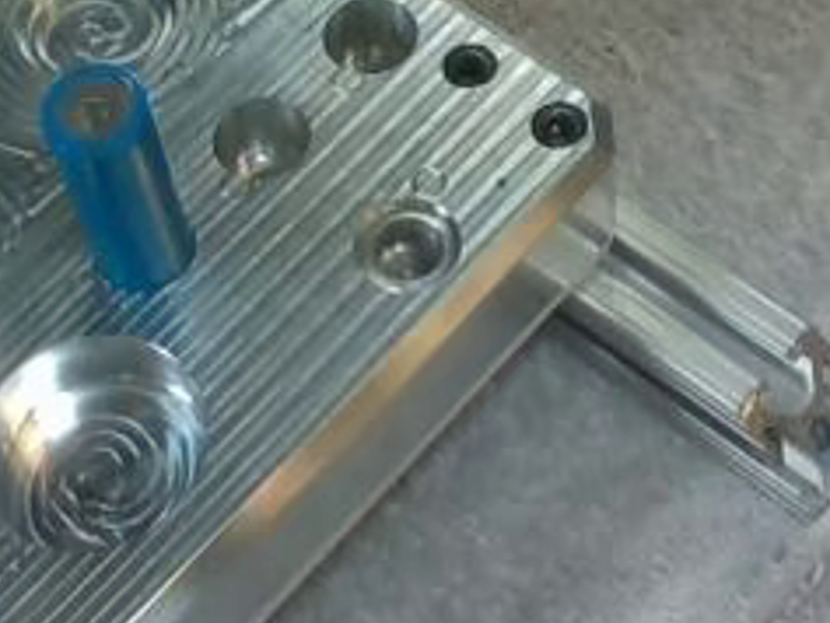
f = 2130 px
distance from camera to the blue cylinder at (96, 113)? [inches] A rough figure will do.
14
